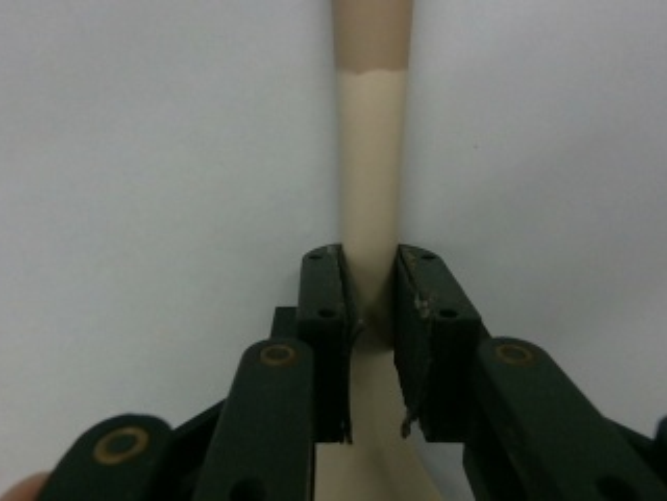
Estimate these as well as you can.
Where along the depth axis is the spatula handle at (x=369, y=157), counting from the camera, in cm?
8.9
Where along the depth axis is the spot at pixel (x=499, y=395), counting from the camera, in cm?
6.2
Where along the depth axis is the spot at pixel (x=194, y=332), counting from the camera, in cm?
12.2
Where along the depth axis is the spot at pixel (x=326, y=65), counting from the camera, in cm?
11.4
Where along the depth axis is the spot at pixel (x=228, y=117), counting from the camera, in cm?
11.4
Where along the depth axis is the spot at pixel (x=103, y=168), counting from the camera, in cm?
11.5
